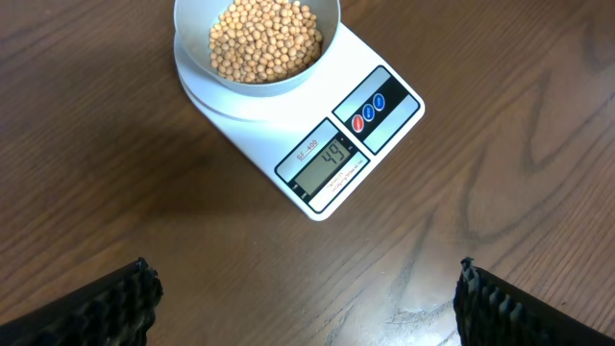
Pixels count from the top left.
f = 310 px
required vertical gripper shift to the bowl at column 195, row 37, wrist frame:
6.1 cm up
the bowl ahead of fingertips along the gripper's axis:
18.9 cm
the scale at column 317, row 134 approach depth from fingertips:
18.9 cm
